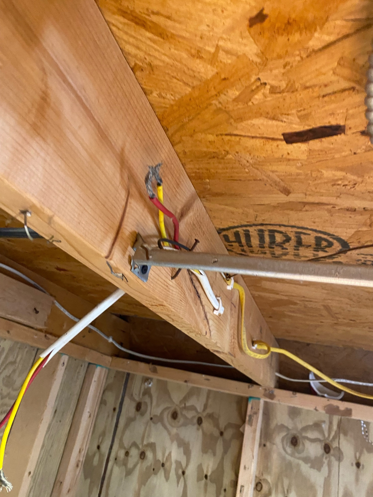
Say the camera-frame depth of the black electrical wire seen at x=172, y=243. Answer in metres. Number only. 0.510
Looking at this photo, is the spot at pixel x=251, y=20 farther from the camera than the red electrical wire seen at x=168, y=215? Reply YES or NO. NO.
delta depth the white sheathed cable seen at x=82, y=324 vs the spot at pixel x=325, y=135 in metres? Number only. 0.087
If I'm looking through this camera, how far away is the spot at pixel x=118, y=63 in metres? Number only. 0.424
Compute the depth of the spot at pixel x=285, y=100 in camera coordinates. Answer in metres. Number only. 0.437
